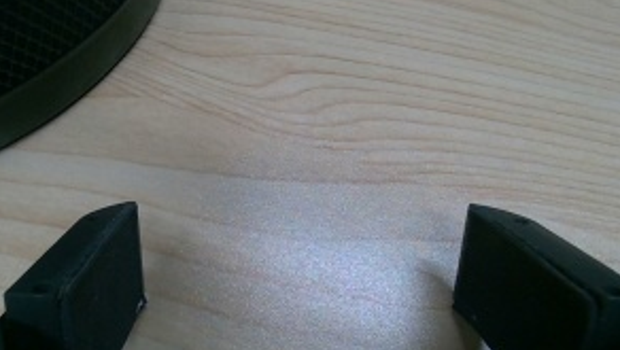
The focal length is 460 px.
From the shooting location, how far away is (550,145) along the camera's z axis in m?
0.14

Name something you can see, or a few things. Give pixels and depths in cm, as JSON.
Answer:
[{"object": "table", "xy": [446, 85], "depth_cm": 14.4}]

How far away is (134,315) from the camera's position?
0.09m

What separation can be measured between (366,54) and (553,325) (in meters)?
0.10

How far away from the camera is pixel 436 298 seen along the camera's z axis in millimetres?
108

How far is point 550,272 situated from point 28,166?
0.12 meters

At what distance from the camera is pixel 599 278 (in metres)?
0.07

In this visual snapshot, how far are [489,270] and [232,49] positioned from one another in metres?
0.10

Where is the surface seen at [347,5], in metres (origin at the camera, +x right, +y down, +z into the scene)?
(0.012, -0.057, 0.160)

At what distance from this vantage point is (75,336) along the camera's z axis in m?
0.06

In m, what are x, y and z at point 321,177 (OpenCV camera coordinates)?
(0.003, 0.001, 0.122)

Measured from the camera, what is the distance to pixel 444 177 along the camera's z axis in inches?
4.97

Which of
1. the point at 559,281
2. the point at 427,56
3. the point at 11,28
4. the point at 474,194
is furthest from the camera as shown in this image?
the point at 427,56

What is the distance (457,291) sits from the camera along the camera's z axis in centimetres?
10.6

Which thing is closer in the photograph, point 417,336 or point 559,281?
point 559,281

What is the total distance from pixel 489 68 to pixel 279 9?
6.9 cm

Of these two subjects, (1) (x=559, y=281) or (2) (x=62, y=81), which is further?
(2) (x=62, y=81)

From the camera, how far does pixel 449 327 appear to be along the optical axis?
104 mm
